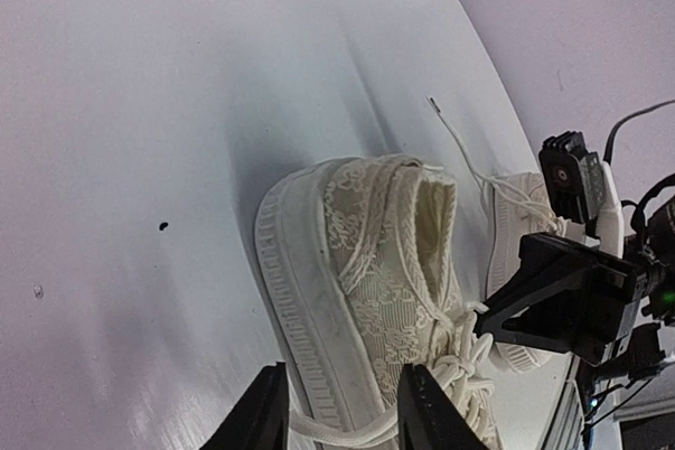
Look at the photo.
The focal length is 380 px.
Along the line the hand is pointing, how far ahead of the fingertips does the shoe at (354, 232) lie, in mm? 66
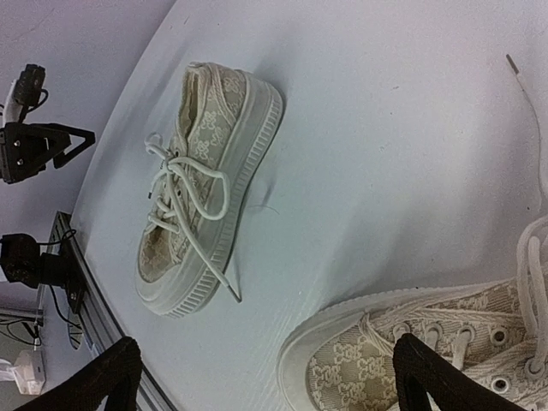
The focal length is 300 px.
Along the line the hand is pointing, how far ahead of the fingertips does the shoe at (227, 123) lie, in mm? 179
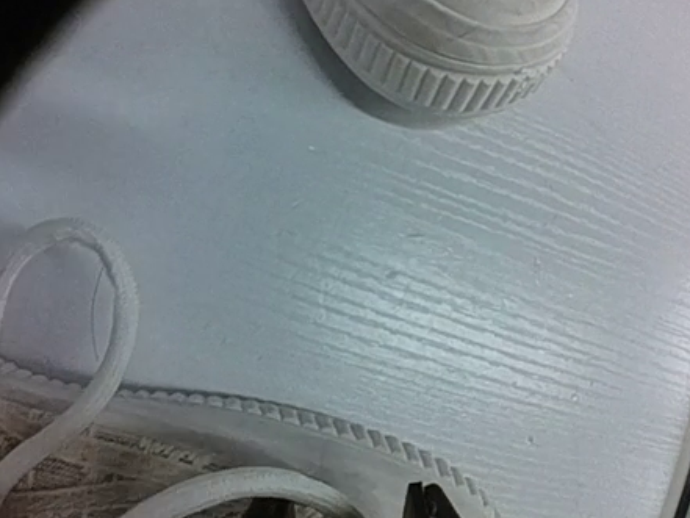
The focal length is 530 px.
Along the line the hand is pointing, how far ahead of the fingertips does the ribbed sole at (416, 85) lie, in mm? 90
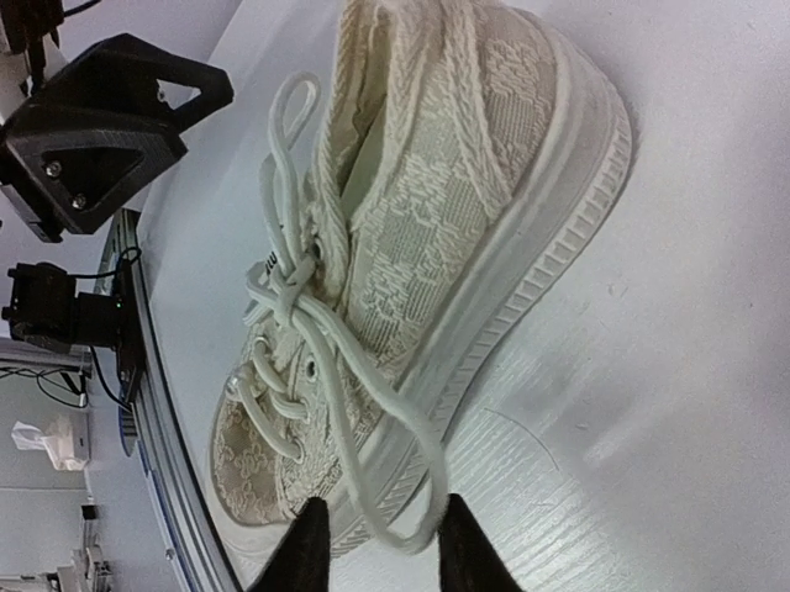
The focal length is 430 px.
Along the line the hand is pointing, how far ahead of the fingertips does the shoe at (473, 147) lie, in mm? 33
